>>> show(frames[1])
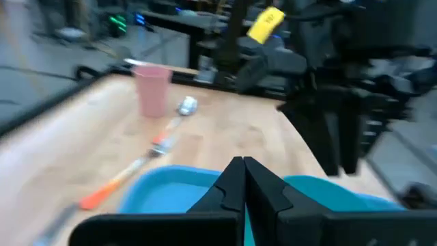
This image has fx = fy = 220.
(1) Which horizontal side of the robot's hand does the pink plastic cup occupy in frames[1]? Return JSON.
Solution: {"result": "left"}
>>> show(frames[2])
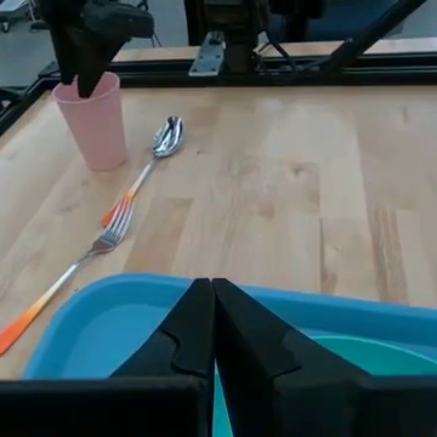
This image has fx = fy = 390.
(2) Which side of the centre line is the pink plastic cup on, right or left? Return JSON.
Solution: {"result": "left"}
